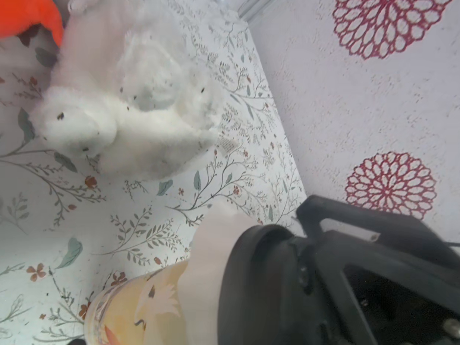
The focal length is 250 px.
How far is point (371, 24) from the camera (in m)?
0.53
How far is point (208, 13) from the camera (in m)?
0.49
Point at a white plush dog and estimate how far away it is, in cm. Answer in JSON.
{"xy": [131, 104], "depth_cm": 17.5}
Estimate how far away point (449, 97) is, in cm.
48.4
